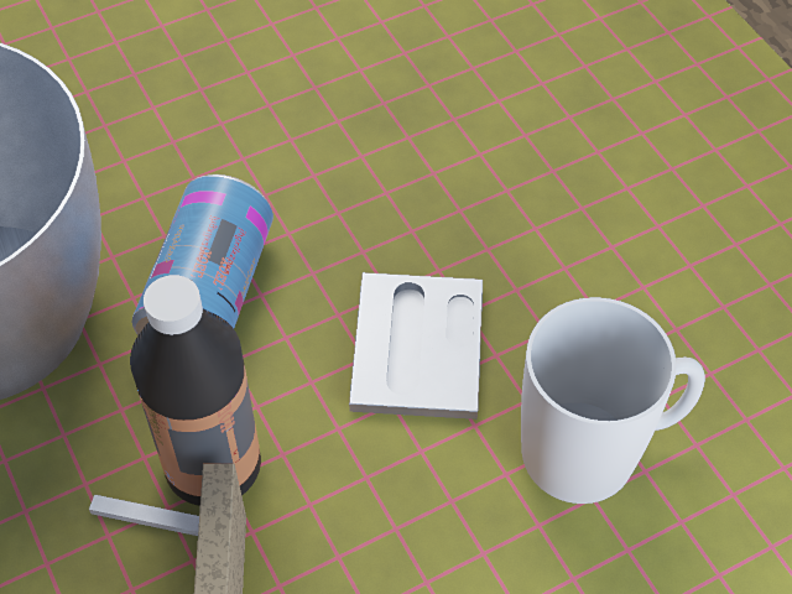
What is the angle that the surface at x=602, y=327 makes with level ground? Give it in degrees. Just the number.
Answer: 89
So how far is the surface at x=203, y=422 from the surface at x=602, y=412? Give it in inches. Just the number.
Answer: 11.0
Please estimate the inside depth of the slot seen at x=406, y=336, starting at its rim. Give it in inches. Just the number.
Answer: 0.3
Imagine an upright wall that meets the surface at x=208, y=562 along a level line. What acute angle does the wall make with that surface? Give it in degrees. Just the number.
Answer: 90
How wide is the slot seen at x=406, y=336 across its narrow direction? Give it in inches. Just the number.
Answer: 0.9
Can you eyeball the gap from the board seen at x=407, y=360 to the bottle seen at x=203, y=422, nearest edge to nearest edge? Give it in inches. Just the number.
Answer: 2.6
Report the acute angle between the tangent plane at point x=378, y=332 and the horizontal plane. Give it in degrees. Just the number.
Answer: 0
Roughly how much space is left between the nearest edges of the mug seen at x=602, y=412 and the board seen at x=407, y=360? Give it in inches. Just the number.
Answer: 1.3
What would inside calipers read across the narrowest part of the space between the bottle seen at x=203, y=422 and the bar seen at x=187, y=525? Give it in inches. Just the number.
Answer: 0.4
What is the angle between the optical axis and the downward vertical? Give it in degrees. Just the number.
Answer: 34
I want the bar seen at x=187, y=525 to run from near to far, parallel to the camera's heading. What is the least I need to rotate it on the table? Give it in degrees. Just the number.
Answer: 78
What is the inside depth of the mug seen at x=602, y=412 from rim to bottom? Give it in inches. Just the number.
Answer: 4.5
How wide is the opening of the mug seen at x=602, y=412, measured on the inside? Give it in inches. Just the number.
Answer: 3.3
